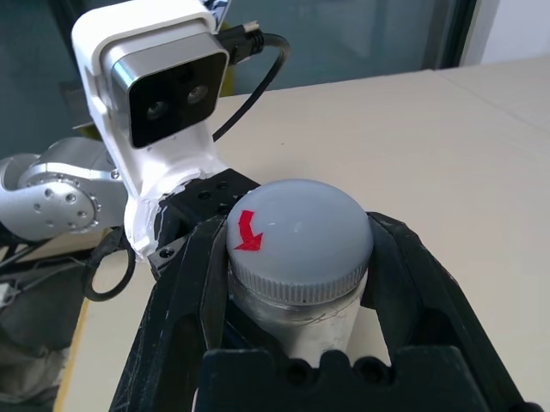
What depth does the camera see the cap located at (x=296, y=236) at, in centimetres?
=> 11.5
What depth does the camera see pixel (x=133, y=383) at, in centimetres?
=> 6.6
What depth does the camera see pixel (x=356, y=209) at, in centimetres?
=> 12.4
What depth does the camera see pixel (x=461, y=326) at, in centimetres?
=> 7.7
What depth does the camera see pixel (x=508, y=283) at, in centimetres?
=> 28.0
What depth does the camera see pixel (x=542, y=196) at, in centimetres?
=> 37.0
